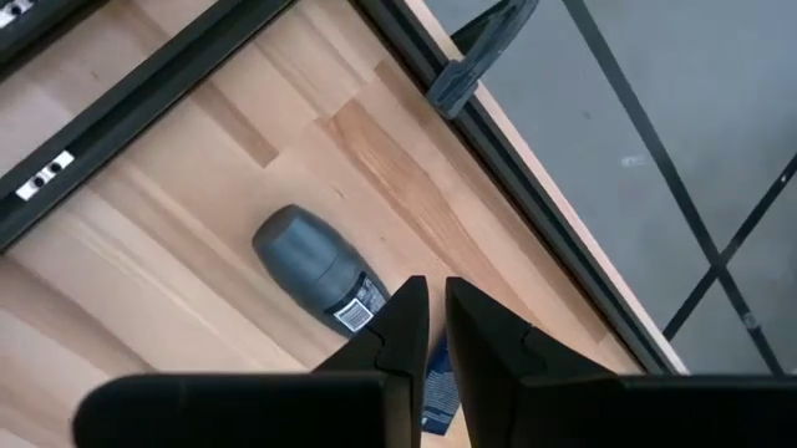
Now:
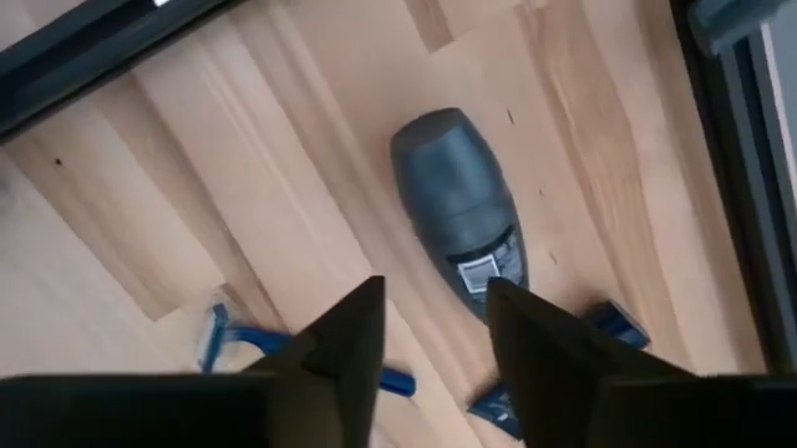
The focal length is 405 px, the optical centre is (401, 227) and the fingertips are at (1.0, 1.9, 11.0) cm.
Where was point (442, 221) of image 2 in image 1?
[312, 286]
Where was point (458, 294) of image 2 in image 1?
[343, 334]
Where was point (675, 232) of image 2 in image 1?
[488, 234]
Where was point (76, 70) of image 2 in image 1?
out of view
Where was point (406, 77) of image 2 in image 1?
[251, 190]
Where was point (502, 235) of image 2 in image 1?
[358, 281]
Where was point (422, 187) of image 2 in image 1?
[288, 267]
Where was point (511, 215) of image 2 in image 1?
[359, 263]
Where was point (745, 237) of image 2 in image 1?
[526, 215]
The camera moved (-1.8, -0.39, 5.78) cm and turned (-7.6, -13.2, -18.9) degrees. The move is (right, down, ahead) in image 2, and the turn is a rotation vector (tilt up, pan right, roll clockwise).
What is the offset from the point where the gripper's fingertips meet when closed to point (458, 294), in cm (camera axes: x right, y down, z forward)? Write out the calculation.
Same point in image 1: (343, 334)
Lens distortion: small
Without the rotation = (343, 334) rotated by (7.6, 13.2, 18.9) degrees = (414, 269)
Disparity in x = 414 - 458 = -44 px
Pixels from centre = 414 - 401 = 13 px
Depth = (focal length · move right - pixels from centre · move ahead) / disparity = (405 · (-1.8) - 13 · 5.78) / (-44) = (-729 - 75.14) / (-44) = -804.14 / (-44) = 18.3 cm
Right of the camera = (x - centre x) · depth / focal length = (458 - 401) · 18.3 / 405 = 2.6 cm
Down from the camera = (y - centre y) · depth / focal length = (294 - 227) · 18.3 / 405 = 3.0 cm
Offset = (right, down, depth) - fingertips = (2.6, 3.0, 18.3) - (1.0, 1.9, 11.0) = (1.6, 1.1, 7.3) cm
Would the fingertips close on that exact spot? no
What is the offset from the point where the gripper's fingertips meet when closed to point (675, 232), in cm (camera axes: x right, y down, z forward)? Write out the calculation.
Same point in image 1: (488, 234)
Lens distortion: small
Without the rotation = (488, 234) rotated by (7.6, 13.2, 18.9) degrees = (593, 226)
Disparity in x = 593 - 675 = -82 px
Pixels from centre = 593 - 401 = 192 px
Depth = (focal length · move right - pixels from centre · move ahead) / disparity = (405 · (-1.8) - 192 · 5.78) / (-82) = (-729 - 1109.76) / (-82) = -1838.76 / (-82) = 22.4 cm
Right of the camera ≈ 15.3 cm
Down from the camera ≈ 0.2 cm
Offset = (right, down, depth) - fingertips = (15.3, 0.2, 22.4) - (1.0, 1.9, 11.0) = (14.3, -1.7, 11.4) cm
Would the fingertips close on that exact spot? no
